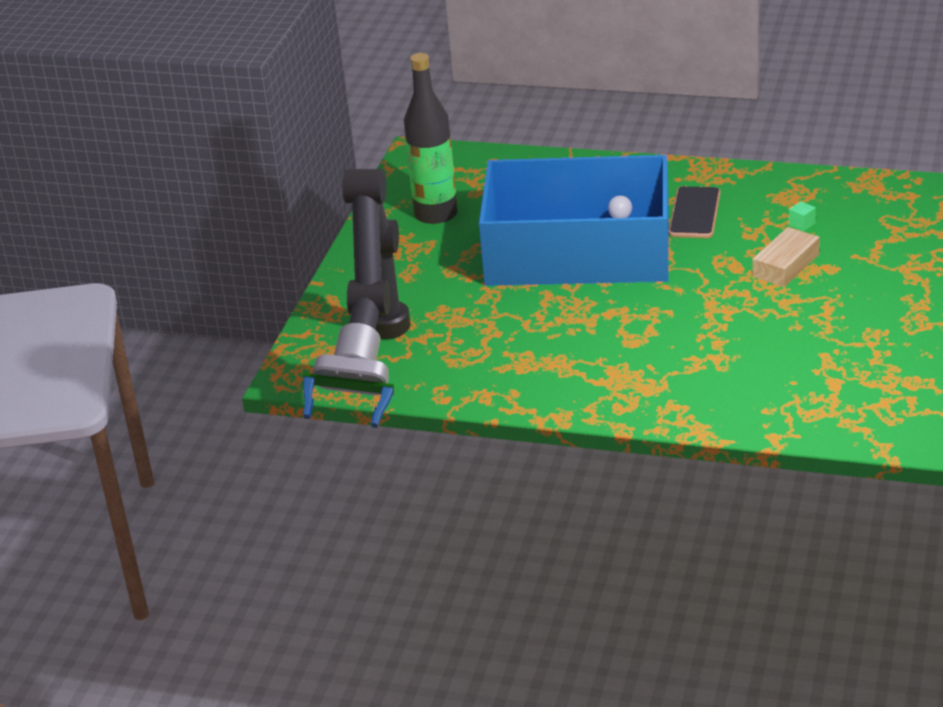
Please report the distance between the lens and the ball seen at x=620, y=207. Roughly 11.0 ft from the viewpoint.
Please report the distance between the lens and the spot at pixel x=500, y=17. Roughly 16.6 ft from the viewpoint.
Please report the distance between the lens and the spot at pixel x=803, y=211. Roughly 11.0 ft from the viewpoint.
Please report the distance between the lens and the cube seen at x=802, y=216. Roughly 11.0 ft from the viewpoint.
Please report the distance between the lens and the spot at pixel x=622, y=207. Roughly 11.0 ft from the viewpoint.
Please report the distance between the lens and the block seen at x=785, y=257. Roughly 10.6 ft from the viewpoint.
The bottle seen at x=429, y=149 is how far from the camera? About 11.1 ft.
